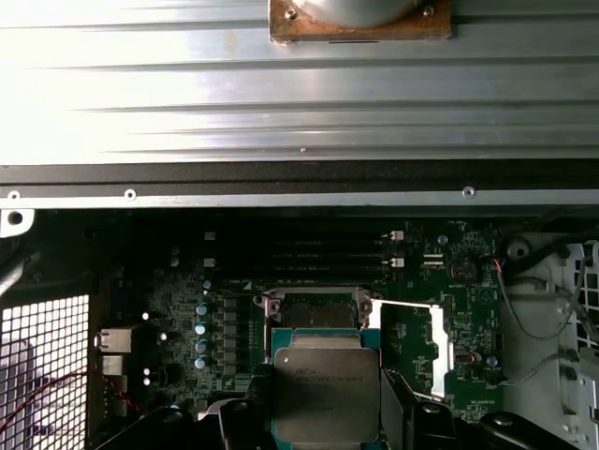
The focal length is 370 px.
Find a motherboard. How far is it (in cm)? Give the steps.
Location: (226, 283)
Edges: (127, 313), (498, 321)
Apparent size = sqrt((498 - 127)**2 + (321 - 313)**2) = 371 px
Physical size ~ 29.4 cm
Distance = focal length * physical size / apparent size = 370 * 29.4 / 371 = 29.3 cm
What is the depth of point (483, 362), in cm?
28.5
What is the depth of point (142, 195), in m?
0.151
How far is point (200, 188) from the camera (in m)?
0.151
